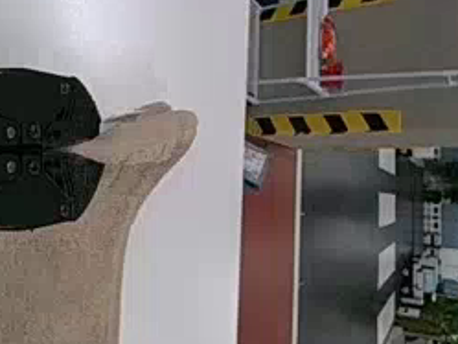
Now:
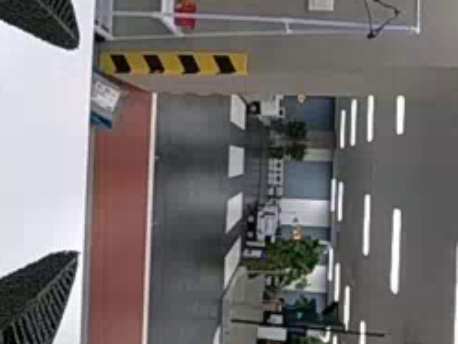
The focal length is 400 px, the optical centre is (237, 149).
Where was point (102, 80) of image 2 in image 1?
[249, 145]
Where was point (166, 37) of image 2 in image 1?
[311, 98]
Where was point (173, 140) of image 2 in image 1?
[318, 192]
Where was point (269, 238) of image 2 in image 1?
[429, 295]
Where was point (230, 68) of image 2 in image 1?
[382, 126]
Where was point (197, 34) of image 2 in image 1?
[344, 93]
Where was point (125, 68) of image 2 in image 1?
[271, 130]
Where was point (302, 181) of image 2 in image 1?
out of view
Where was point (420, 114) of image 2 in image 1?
out of view
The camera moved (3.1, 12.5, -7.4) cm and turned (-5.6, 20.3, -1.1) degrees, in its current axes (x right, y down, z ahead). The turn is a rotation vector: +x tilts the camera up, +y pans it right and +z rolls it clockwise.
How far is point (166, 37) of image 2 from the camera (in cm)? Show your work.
In image 1: (311, 98)
Lens distortion: small
Corrected for the turn = (311, 98) rotated by (5.6, -20.3, 1.1) degrees = (169, 58)
Disparity in y = 58 - 37 = 21 px
Pixels from centre = 58 - 149 = -91 px
Depth = (focal length * move down - pixels from centre * move ahead) / disparity = (400 * 12.5 - (-91) * (-7.4)) / 21 = (5000 - 673.4) / 21 = 4326.6 / 21 = 206.0 cm
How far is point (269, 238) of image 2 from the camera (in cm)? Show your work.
In image 1: (429, 295)
Lens distortion: small
Corrected for the turn = (429, 295) rotated by (5.6, -20.3, 1.1) degrees = (269, 243)
Disparity in y = 243 - 238 = 5 px, too small to triangulate
Depth ≈ 941.2 cm
